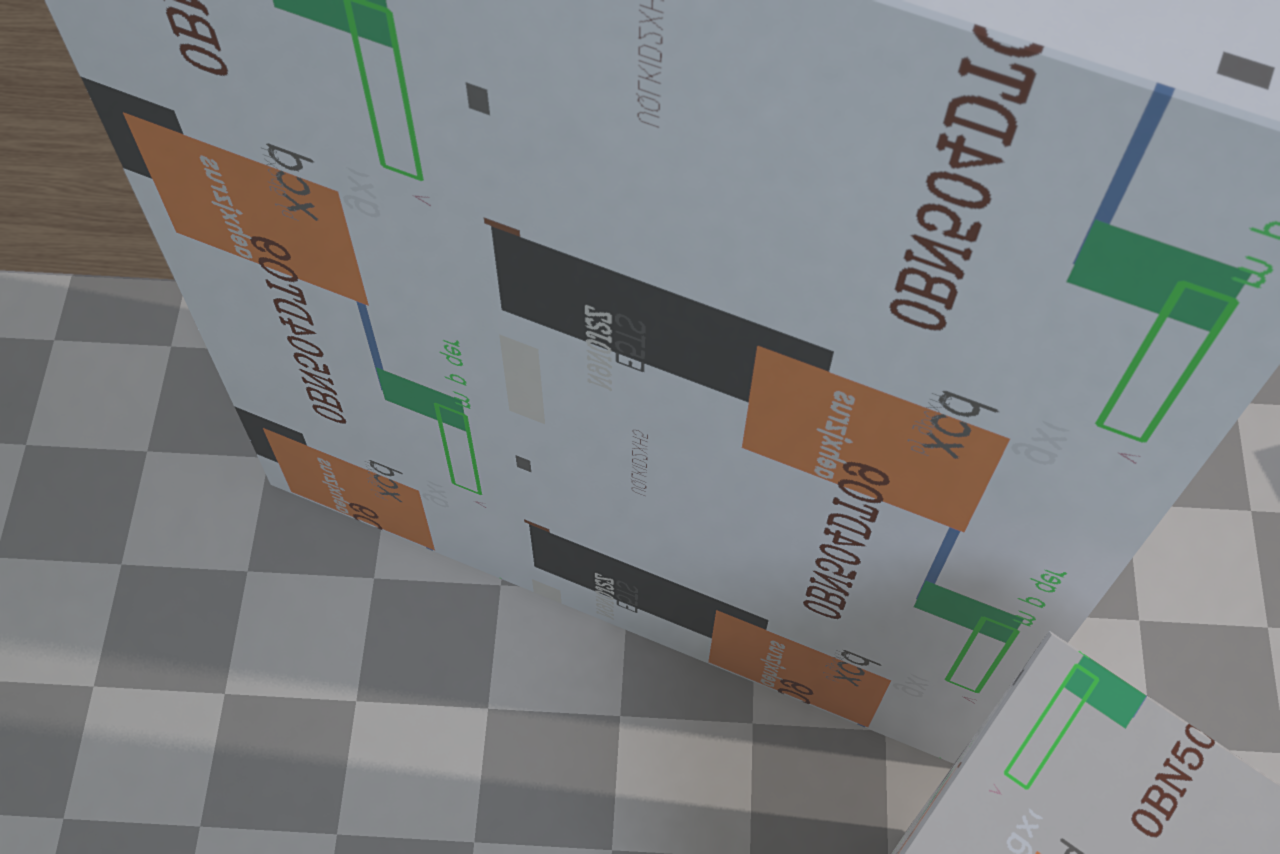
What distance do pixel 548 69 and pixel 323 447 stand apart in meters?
0.208

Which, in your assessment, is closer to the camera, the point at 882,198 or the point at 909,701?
the point at 882,198

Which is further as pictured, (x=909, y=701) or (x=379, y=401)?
(x=909, y=701)

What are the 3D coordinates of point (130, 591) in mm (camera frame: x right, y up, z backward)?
(-152, -49, -457)

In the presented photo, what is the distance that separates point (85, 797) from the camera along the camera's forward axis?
0.428 meters

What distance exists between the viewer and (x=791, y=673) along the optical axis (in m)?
0.427

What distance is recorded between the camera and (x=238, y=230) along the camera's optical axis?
0.335 m

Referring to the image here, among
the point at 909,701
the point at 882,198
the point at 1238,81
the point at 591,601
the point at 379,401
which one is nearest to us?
the point at 1238,81

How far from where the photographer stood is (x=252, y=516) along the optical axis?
1.537 ft

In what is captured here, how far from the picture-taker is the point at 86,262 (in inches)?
54.12

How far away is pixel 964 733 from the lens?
0.412 meters

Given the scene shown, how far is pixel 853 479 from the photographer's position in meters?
0.316

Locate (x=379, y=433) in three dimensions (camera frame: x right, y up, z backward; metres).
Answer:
(-0.068, -0.002, -0.401)

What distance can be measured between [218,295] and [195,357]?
0.437ft

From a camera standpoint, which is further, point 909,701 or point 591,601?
point 591,601

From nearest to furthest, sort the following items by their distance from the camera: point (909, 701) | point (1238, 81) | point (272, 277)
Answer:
point (1238, 81) → point (272, 277) → point (909, 701)

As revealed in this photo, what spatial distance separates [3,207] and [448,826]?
3.780ft

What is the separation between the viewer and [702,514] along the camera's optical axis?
1.185 ft

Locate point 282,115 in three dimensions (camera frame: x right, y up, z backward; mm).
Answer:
(-67, 58, -287)

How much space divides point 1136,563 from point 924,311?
0.240 meters

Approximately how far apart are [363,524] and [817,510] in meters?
0.181

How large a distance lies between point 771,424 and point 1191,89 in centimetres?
13.1

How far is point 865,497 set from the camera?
321 mm
